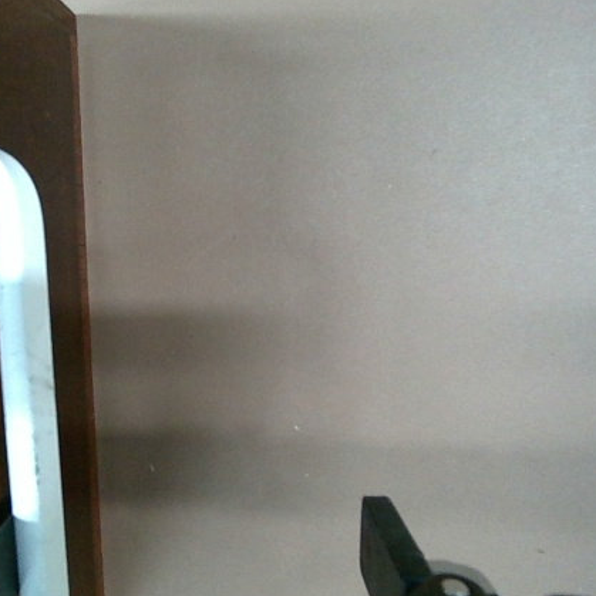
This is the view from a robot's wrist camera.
(1) The white handle sideways from the fingers: how far? Reply in plain English.
Solution: Should be 4 cm left.
(2) Estimate the distance from the camera to the white handle. Reply in plain English.
Solution: 13 cm.
